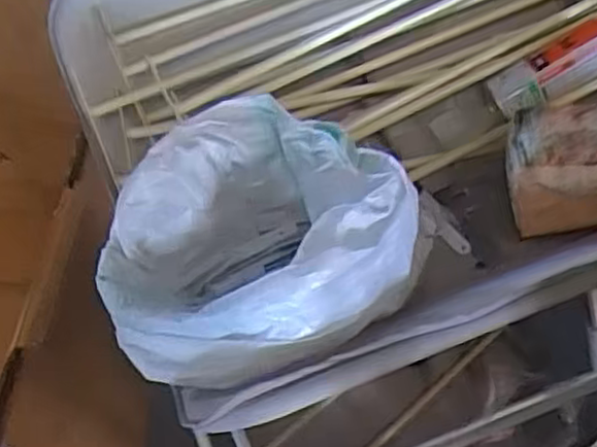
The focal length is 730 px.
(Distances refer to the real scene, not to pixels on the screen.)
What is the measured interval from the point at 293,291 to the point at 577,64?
0.516 m

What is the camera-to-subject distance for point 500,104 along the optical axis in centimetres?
92.3

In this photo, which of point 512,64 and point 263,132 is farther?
point 512,64

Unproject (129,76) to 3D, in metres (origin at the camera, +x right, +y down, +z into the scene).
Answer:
(-0.218, -0.189, 0.930)

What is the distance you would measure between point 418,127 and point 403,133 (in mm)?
21

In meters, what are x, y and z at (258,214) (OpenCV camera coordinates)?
(-0.047, -0.010, 0.844)

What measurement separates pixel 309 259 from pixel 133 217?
0.196 m

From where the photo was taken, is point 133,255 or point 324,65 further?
point 324,65

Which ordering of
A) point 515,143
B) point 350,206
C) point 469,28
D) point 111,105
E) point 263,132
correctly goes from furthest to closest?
point 469,28 > point 111,105 > point 515,143 > point 263,132 > point 350,206

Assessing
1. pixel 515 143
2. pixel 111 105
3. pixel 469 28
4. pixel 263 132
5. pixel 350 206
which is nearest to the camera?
pixel 350 206

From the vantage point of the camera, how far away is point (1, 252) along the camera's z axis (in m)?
1.523

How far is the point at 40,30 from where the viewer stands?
120.0 cm

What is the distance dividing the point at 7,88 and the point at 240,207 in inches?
27.75

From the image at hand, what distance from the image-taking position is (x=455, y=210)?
2.835 feet

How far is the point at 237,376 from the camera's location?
2.009 feet

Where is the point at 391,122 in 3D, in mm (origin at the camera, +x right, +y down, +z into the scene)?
(114, -125, 908)

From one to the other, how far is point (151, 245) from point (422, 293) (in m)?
0.308

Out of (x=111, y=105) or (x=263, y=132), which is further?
(x=111, y=105)

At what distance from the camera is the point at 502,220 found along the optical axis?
0.837 m

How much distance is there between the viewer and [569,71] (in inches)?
34.95

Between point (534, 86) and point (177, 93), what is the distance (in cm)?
45.0

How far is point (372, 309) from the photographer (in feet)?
2.161

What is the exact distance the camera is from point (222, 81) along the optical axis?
892 millimetres
